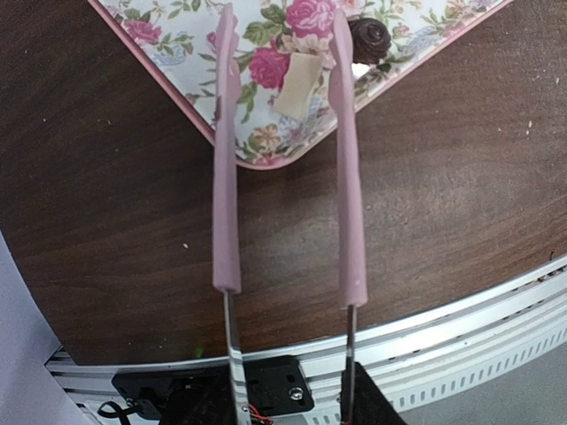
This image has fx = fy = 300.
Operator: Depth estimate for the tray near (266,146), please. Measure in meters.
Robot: It's about 0.167m away.
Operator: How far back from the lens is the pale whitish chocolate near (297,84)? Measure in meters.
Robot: Close to 0.141m.
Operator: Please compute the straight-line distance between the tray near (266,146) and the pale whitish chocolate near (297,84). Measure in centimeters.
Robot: Looks like 4.1cm.
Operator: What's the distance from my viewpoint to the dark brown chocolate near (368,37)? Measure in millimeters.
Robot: It's 134mm away.
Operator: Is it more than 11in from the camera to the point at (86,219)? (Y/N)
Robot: N
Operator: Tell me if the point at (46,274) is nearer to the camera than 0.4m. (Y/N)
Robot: Y
